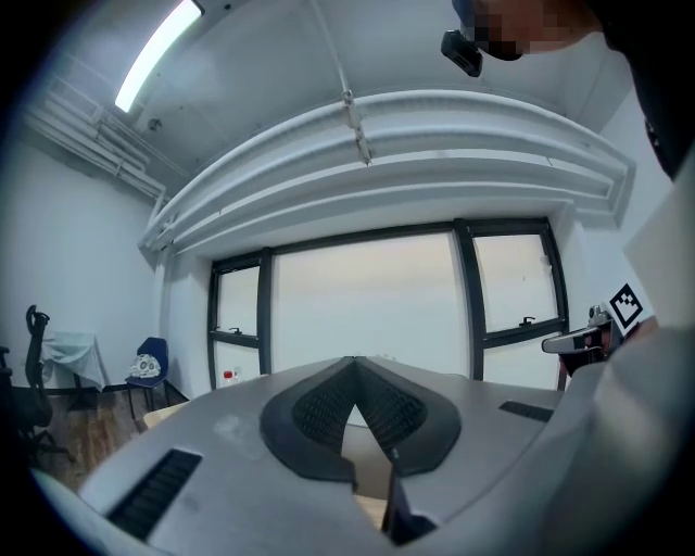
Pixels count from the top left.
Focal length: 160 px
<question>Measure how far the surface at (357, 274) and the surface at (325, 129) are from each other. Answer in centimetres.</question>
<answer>92.5cm</answer>
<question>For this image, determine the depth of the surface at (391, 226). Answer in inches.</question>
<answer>46.3in</answer>
